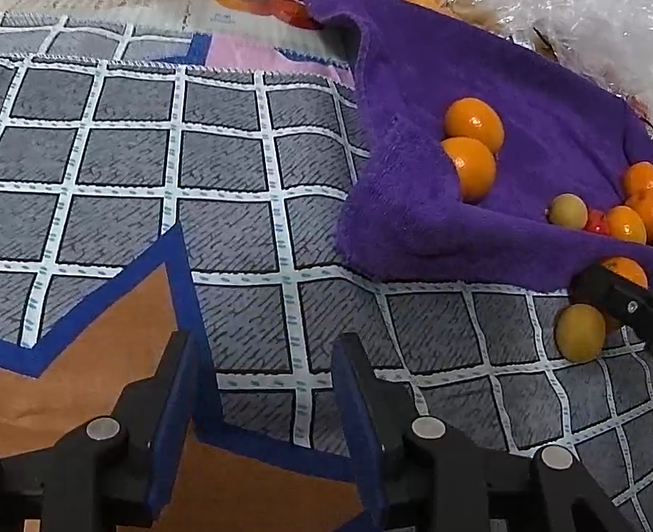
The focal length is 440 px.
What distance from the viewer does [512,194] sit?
0.239 metres

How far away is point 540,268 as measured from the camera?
0.192 m

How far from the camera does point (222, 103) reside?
0.202 metres

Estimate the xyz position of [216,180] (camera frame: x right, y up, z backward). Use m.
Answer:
(-0.045, 0.035, -0.174)

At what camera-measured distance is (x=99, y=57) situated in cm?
19.2

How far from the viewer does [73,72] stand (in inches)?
7.07

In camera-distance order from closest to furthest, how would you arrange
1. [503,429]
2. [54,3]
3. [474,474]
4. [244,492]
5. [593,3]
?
[474,474], [244,492], [503,429], [54,3], [593,3]

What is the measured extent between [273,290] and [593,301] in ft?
0.512

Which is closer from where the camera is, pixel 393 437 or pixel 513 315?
pixel 393 437

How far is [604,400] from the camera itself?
0.606 feet

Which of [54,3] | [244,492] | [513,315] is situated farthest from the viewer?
[54,3]

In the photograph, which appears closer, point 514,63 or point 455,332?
point 455,332

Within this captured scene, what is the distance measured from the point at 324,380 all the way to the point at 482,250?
85mm

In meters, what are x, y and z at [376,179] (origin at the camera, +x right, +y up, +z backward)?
(0.018, 0.030, -0.153)

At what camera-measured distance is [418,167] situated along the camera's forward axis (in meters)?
0.155

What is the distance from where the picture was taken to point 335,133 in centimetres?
20.7

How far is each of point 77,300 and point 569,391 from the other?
208 millimetres

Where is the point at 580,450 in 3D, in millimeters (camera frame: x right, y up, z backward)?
(117, -84, -163)

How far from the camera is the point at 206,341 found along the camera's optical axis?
134mm

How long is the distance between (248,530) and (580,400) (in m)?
0.160

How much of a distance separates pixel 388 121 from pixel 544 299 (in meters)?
0.118

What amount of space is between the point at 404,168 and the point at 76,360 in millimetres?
126

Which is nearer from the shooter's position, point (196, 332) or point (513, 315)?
point (196, 332)
